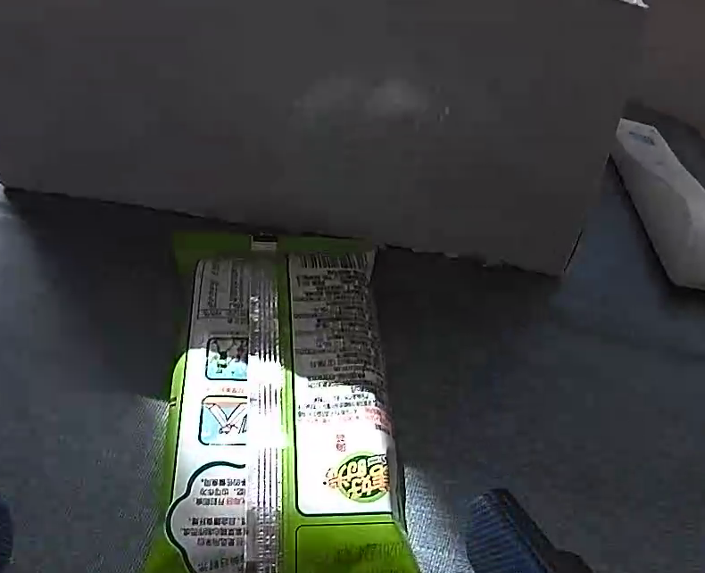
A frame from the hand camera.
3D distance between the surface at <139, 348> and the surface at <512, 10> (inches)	6.6
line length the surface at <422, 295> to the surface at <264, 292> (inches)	2.4
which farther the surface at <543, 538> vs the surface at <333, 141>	surface at <333, 141>
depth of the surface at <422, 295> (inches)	8.2
